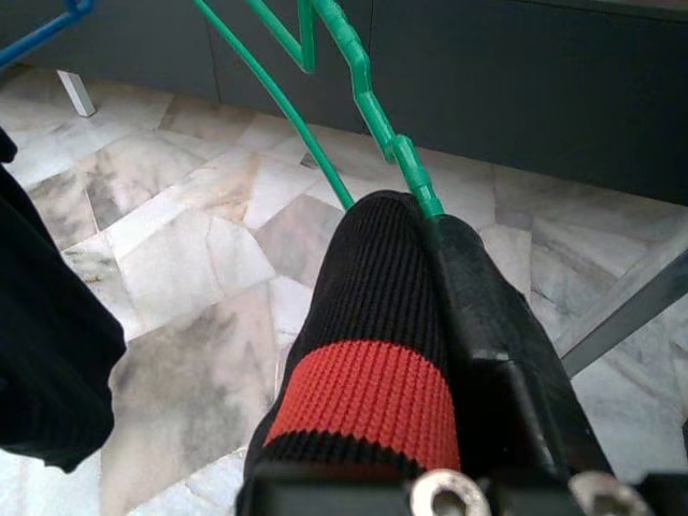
(1) the depth at the spot at (661, 425)? In inches, please. Roughly is fine.
Solution: about 32 inches
(2) For this image, determine the depth of the spot at (143, 294). In inches, please. Roughly is fine.
Solution: about 38 inches
(3) What's the camera depth reading for the spot at (116, 147)? In inches, please. Roughly is fine.
Solution: about 52 inches
(4) Is the red-striped ribbed cuff seen at (372, 387) nearer than 1.2 inches to the camera or not?
Solution: no
(5) distance camera the spot at (25, 42)
In inches, please. Roughly is fine.
Solution: about 13 inches
(6) If you measured straight from the spot at (330, 388) to the spot at (116, 147) with a ruler, what would you get? In inches, please. Roughly is fine.
Solution: about 58 inches
